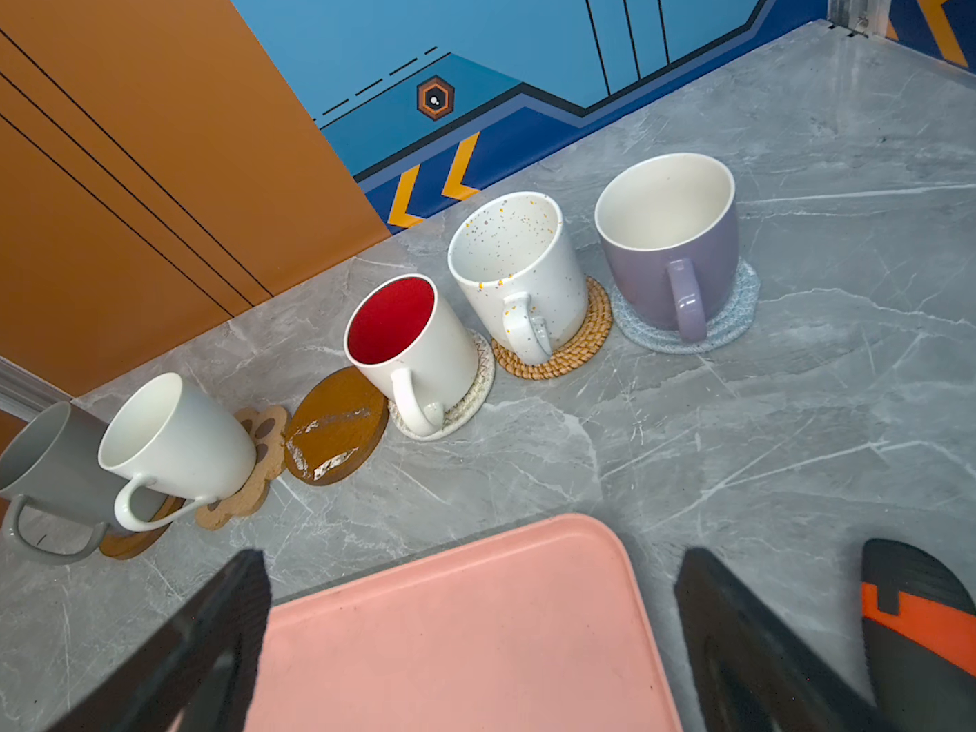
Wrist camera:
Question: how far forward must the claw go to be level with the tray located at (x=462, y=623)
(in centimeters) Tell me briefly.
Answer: 11.1 centimeters or so.

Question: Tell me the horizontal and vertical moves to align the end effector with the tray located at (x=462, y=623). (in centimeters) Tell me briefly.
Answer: Move 0.8 centimeters to the left and 20.3 centimeters down.

